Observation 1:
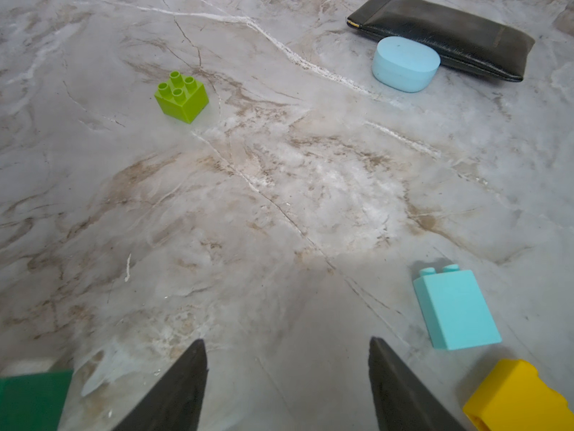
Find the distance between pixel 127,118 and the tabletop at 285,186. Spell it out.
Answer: Sixteen centimetres.
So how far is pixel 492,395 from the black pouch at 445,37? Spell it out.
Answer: Twenty-seven centimetres.
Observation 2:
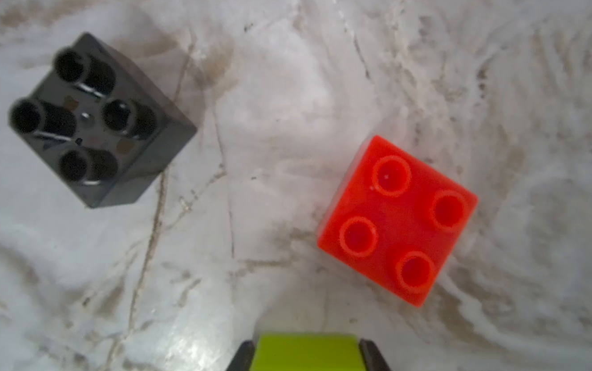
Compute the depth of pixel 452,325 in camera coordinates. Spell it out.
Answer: Ten centimetres.
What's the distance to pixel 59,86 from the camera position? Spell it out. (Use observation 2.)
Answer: Eight centimetres.
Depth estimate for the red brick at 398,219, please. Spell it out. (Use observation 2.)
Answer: Eight centimetres.
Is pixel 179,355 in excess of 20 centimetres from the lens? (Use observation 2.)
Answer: No.
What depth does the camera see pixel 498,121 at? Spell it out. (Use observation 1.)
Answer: Twenty-two centimetres.
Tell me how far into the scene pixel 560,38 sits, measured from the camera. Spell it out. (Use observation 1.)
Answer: Twenty-seven centimetres.
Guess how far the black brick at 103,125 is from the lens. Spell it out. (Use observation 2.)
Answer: Eight centimetres.
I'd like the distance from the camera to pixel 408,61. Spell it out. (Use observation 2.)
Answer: Nine centimetres.
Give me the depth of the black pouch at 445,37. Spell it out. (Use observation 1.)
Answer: Twenty-three centimetres.
